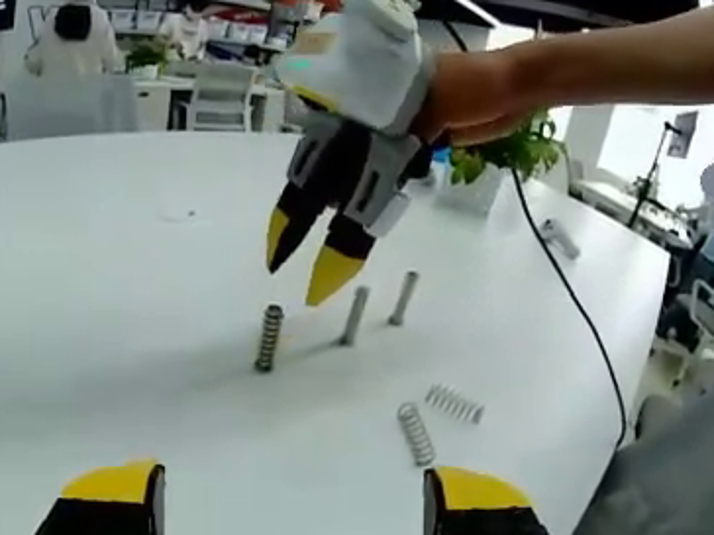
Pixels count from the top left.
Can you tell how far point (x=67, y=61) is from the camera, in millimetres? 1695 mm
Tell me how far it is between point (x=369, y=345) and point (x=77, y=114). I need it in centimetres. 111.3 cm
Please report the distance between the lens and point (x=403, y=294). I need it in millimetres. 423 mm
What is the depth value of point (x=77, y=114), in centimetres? 94.4 cm
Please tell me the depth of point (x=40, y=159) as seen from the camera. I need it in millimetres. 648 mm
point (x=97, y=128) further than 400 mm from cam yes
